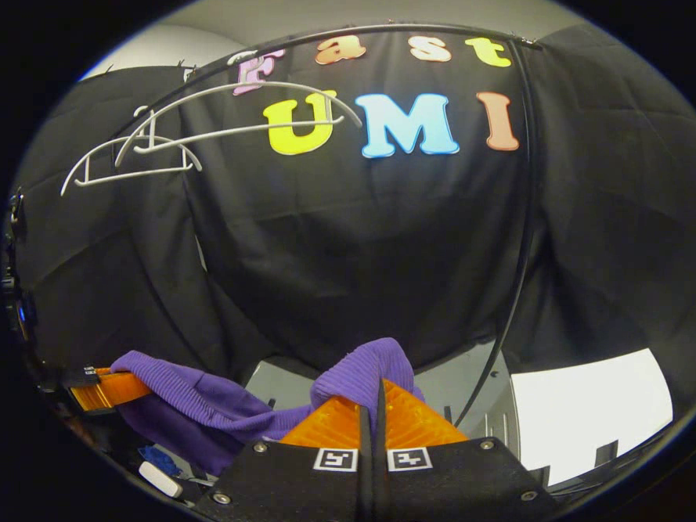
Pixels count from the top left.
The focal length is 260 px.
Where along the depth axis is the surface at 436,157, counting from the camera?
I'd say 79.2 centimeters.

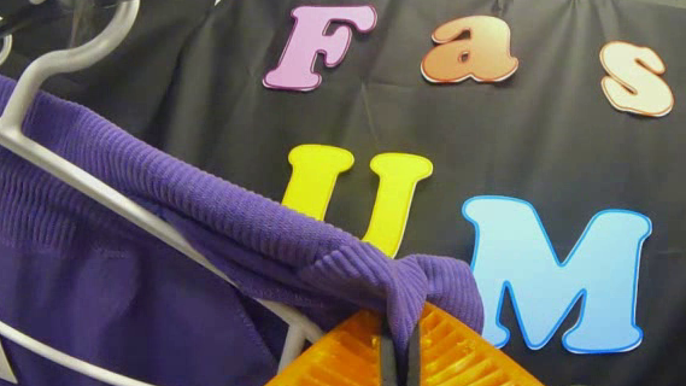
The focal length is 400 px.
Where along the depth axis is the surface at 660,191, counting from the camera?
I'd say 54.4 centimeters.

